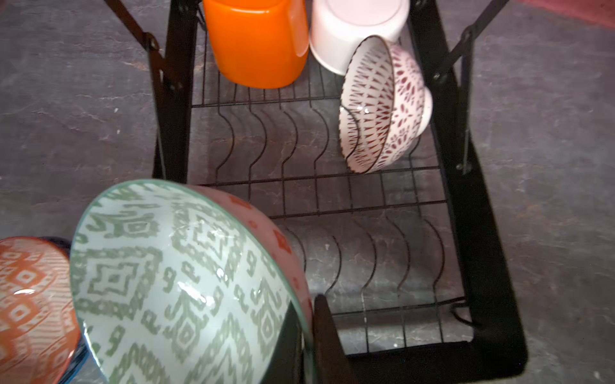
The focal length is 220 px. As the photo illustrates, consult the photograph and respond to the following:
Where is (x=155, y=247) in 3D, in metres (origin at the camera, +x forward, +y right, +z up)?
(0.123, -0.085, -0.033)

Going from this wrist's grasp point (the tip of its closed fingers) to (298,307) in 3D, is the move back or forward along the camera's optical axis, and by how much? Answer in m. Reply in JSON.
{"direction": "back", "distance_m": 0.026}

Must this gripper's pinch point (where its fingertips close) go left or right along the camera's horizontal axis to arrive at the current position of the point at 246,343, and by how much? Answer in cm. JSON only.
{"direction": "left", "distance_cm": 3.2}

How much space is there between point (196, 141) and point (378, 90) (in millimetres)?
220

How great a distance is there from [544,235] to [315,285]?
0.269m

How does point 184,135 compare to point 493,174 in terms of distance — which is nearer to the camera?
point 184,135

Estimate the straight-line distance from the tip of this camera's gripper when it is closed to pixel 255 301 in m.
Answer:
0.046

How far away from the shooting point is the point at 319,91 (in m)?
0.283

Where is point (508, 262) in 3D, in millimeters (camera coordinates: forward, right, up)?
(240, 227, -79)

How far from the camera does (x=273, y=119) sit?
0.896 feet

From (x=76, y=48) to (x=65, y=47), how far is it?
15 millimetres

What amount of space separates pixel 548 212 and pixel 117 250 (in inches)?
16.00

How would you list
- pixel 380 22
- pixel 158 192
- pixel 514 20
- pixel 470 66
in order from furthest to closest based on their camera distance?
pixel 514 20, pixel 380 22, pixel 470 66, pixel 158 192

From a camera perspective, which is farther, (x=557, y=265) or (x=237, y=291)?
(x=557, y=265)

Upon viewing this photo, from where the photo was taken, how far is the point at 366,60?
0.213 m

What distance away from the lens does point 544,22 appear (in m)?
0.319

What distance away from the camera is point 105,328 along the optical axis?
0.109 meters

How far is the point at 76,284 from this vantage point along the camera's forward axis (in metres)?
0.100

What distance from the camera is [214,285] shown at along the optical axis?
136 mm

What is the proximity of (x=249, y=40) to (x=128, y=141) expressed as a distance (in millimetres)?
190

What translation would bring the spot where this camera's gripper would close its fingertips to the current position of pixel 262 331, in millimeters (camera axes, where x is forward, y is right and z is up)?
(29, -22, -27)

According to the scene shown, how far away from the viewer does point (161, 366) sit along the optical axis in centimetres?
11.7

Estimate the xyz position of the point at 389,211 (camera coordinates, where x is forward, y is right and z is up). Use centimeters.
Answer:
(25.0, 9.8, -2.7)

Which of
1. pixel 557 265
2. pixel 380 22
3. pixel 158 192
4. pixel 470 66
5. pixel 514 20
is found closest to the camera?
pixel 158 192

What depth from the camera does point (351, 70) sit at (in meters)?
0.228

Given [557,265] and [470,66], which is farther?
[557,265]

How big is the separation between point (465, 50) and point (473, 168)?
95 mm
